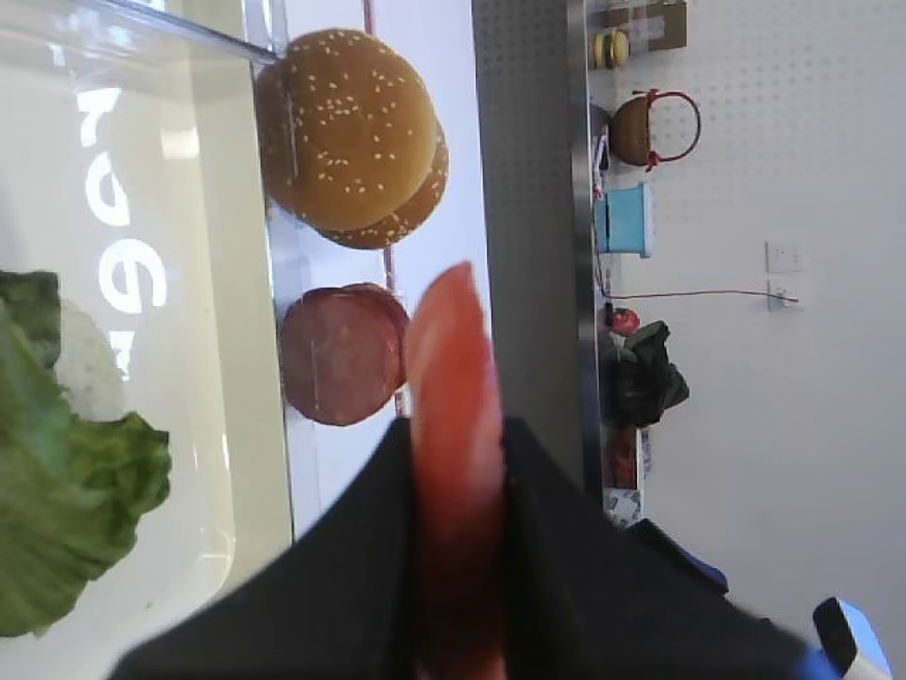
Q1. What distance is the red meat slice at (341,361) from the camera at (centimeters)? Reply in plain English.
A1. About 32.0 centimetres from the camera.

